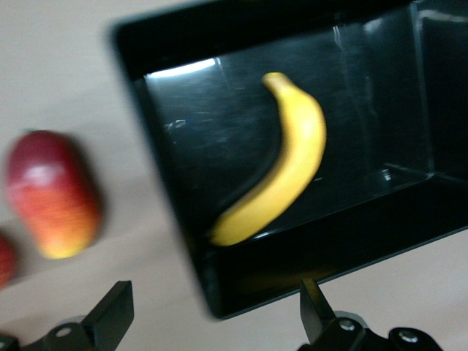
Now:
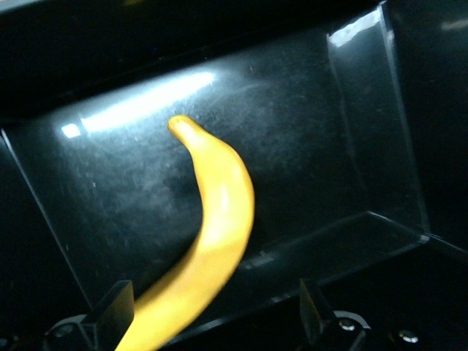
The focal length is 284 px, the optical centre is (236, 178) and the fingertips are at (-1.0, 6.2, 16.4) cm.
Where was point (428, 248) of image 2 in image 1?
[432, 182]
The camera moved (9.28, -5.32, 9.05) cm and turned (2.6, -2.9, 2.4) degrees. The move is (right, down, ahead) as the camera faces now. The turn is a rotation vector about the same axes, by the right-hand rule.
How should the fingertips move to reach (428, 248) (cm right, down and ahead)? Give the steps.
Same point in image 1: (432, 182)
Lens distortion: small
With the camera's turn undone = (432, 182) rotated by (-2.6, 2.9, -2.4) degrees = (454, 186)
Disparity in y = 186 − 248 = -62 px
Pixels from centre = 186 − 178 = 8 px
Depth = (focal length × move down − pixels from centre × move ahead) / disparity = (284 × (-5.32) − 8 × 9.05) / (-62) = (-1510.88 − 72.4) / (-62) = -1583.28 / (-62) = 25.5 cm
Right of the camera ≈ 17.5 cm
Down from the camera ≈ 6.4 cm
Offset = (right, down, depth) − fingertips = (17.5, 6.4, 25.5) − (-1.0, 6.2, 16.4) = (18.5, 0.2, 9.1) cm
Between the fingers? no
